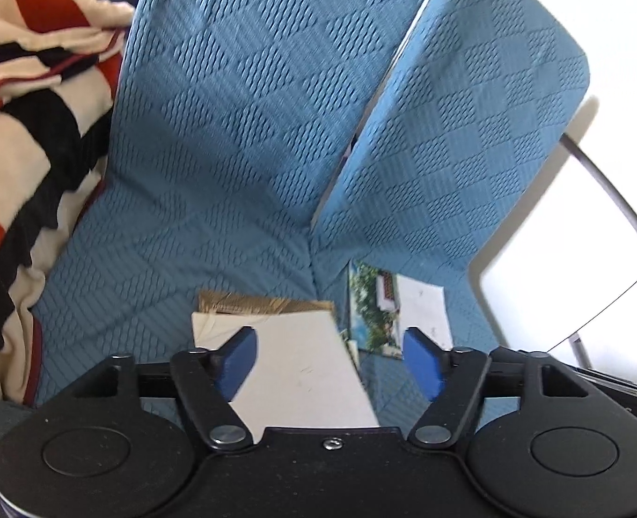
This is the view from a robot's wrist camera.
- what is distance of the blue sofa cover @ (240,141) to the camera
Reply in plain English. If it isn't there, say unknown.
- It's roughly 498 mm from the lens.
- Find a white card and give the pixel. If it isn't there, say unknown.
- (306,375)
